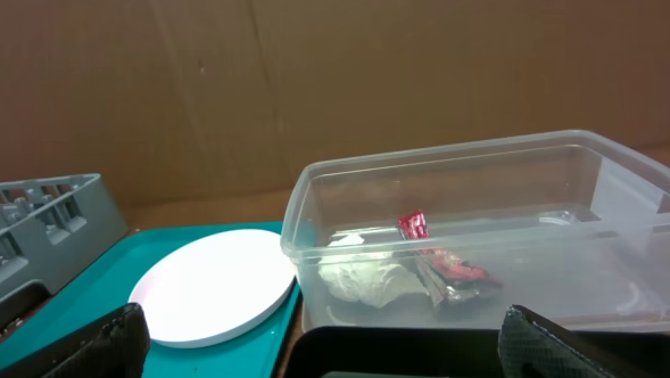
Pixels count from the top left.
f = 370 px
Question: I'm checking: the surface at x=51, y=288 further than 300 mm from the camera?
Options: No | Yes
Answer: Yes

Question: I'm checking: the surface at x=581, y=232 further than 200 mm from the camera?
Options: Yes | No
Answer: Yes

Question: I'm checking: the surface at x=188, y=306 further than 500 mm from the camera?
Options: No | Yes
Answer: No

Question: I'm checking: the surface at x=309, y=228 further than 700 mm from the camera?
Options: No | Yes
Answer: No

